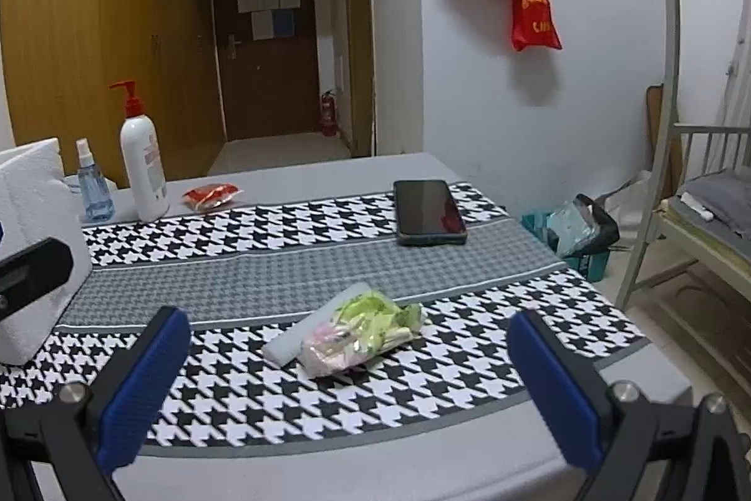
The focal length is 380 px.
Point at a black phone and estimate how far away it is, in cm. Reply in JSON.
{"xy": [428, 218], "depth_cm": 43.6}
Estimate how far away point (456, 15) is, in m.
1.297
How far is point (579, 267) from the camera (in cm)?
138.8
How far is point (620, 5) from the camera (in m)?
1.345
